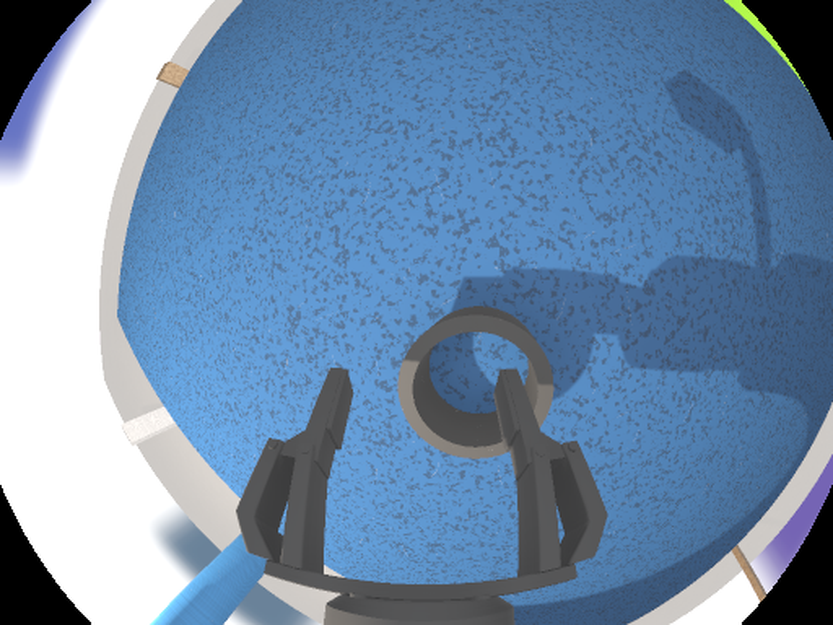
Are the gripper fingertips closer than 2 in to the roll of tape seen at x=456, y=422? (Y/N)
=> N
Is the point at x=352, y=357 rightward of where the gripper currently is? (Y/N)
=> N
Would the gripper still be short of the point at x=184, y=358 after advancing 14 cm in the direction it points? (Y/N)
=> N
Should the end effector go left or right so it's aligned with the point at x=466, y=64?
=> right
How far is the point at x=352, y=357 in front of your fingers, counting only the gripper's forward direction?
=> 7.2 cm
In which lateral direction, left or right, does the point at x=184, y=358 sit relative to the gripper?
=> left
